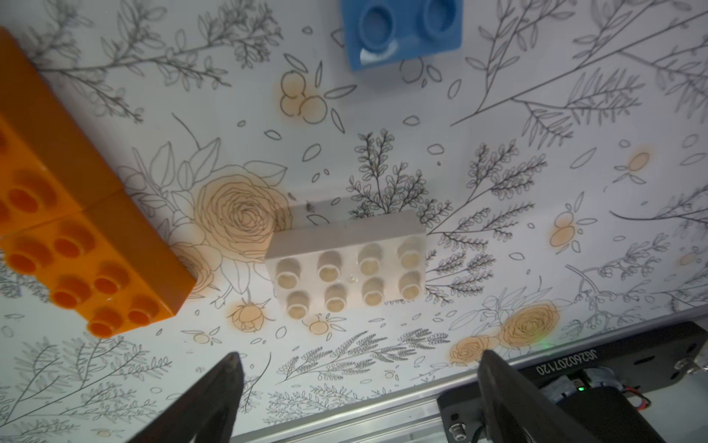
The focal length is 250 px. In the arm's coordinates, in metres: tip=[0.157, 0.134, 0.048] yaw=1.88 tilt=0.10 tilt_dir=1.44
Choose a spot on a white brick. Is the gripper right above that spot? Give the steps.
White brick: at (347, 268)
Going straight down, the gripper lands at: (352, 288)
Error right in the picture ≈ -0.004 m
Error up in the picture ≈ 0.027 m
Picture right, in the arm's axes = (cos(yaw), sin(yaw)) = (cos(1.88), sin(1.88)) = (-0.304, 0.953)
Picture up, in the arm's axes = (-sin(yaw), cos(yaw)) = (-0.953, -0.304)
Move = error right × picture right + error up × picture up = -0.004 × (-0.304, 0.953) + 0.027 × (-0.953, -0.304) = (-0.025, -0.012) m
New position = tip + move = (0.157, 0.134) + (-0.025, -0.012) = (0.132, 0.122) m
Length of the move = √((-0.025)² + (-0.012)²) = 0.028 m
Lined up (within 0.02 m)? 0.028 ≥ 0.02, so no
